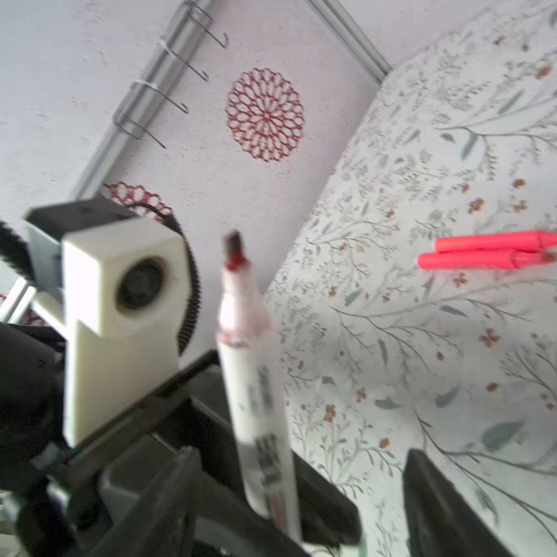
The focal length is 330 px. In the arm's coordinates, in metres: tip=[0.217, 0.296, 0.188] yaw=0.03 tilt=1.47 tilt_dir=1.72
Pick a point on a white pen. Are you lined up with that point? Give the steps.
White pen: pixel (248, 344)
Spot straight below the gripper: (297, 467)
Error right in the image ≈ 0.025 m (measured in the arm's xy plane; from this camera angle, the point appears left of the landing spot)
Error up in the image ≈ 0.004 m
Image right, in the arm's axes = (cos(yaw), sin(yaw)) = (cos(0.03), sin(0.03)) = (1.000, 0.030)
Image up, in the arm's axes = (-sin(yaw), cos(yaw)) = (-0.030, 1.000)
Move = error right * image right + error up * image up = 0.025 * (1.000, 0.030) + 0.004 * (-0.030, 1.000) = (0.025, 0.005) m
New position = tip + move = (0.217, 0.296) + (0.025, 0.005) = (0.242, 0.301) m
Distance to move = sqrt(0.025^2 + 0.005^2) = 0.025 m
Lined up (within 0.02 m)? 0.025 >= 0.02, so no
